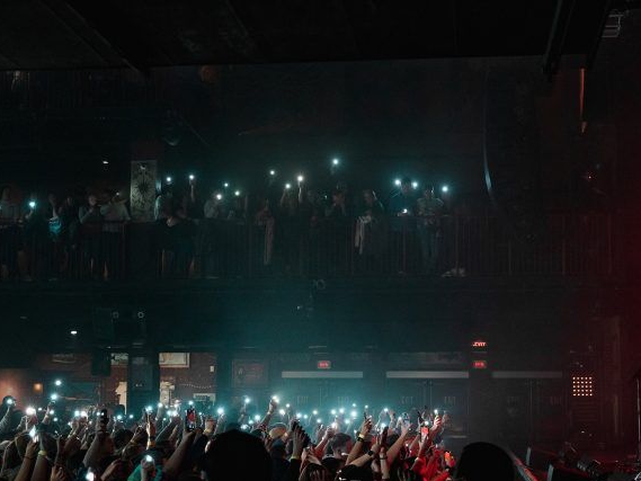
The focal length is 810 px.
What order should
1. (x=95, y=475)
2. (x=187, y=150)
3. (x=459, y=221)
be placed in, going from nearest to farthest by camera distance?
(x=95, y=475) < (x=459, y=221) < (x=187, y=150)

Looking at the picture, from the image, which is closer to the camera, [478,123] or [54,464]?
[54,464]

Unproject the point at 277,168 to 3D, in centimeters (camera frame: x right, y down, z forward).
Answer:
(-113, -188, 2135)

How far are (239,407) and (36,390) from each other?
6.05m

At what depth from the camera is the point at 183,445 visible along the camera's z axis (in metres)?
5.84

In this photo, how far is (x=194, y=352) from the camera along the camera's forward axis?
2035cm

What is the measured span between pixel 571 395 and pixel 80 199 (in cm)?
1236

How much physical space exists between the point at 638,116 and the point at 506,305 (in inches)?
205

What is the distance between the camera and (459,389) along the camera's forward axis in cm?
1900

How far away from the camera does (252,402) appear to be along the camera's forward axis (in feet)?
64.3

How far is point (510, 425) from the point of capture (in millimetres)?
18470

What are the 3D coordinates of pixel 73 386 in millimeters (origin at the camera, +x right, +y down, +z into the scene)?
(-6716, 3985, 21850)

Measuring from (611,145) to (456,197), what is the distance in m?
3.76

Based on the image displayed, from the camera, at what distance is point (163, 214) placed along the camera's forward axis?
1869cm

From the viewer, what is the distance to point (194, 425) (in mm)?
10026

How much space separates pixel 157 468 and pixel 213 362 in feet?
53.0

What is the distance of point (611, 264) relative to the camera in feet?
56.0

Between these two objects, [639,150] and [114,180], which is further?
[114,180]

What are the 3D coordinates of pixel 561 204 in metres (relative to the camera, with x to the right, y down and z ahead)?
(5.45, -0.81, 18.42)

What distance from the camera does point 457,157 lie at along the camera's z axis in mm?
20549

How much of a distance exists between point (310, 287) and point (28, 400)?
871cm

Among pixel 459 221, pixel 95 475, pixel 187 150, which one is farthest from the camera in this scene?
pixel 187 150

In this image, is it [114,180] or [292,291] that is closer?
[292,291]
